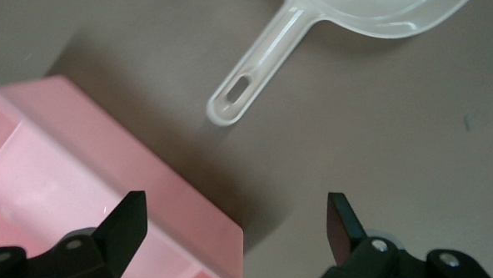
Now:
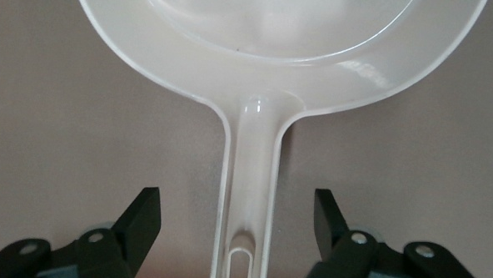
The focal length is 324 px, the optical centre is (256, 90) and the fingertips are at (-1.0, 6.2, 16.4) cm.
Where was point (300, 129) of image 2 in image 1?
[309, 50]
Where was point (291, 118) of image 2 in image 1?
[319, 18]
